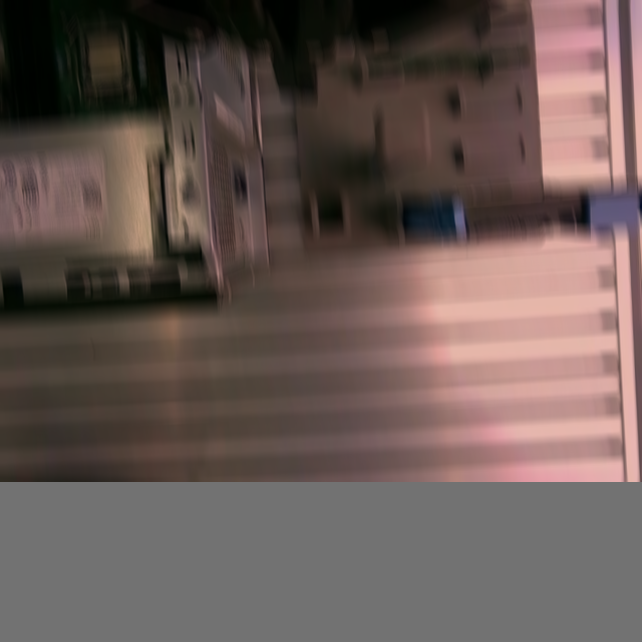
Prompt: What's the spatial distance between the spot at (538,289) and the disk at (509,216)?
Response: Roughly 19.4 cm

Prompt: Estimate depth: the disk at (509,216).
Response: Roughly 21.0 cm

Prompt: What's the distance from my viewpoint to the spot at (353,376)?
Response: Roughly 37.1 cm

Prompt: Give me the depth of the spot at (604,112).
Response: Roughly 35.8 cm

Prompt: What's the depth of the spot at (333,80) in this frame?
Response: Roughly 35.6 cm

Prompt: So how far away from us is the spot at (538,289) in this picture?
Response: Roughly 36.5 cm

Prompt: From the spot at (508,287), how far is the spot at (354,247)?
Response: Roughly 14.9 cm

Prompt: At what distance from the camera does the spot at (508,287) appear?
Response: Roughly 36.6 cm

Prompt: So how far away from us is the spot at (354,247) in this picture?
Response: Roughly 36.3 cm

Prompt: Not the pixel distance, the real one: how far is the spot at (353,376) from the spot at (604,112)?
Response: Roughly 33.4 cm

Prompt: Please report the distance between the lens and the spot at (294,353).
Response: Roughly 37.1 cm

